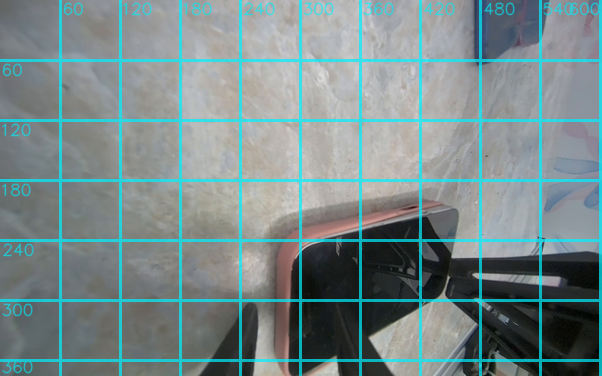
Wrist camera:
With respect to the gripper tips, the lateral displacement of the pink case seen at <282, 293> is 5 mm left.
